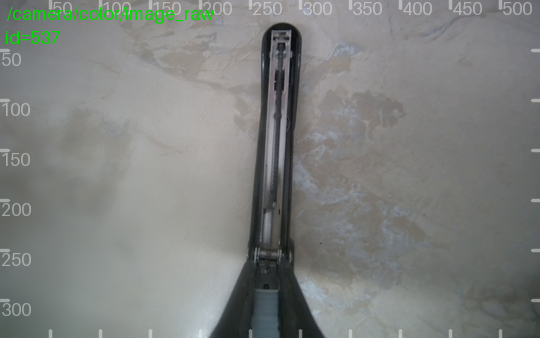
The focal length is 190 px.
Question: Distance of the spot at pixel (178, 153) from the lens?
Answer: I'd estimate 15.3 cm.

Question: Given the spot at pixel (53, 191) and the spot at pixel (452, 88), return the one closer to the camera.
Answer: The spot at pixel (452, 88) is the nearer one.

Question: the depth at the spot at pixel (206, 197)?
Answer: 14.5 cm from the camera.

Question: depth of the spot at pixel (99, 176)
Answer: It's 15.8 cm away.

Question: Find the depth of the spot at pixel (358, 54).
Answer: Estimated at 15.0 cm.

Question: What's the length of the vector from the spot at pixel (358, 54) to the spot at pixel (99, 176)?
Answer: approx 23.1 cm

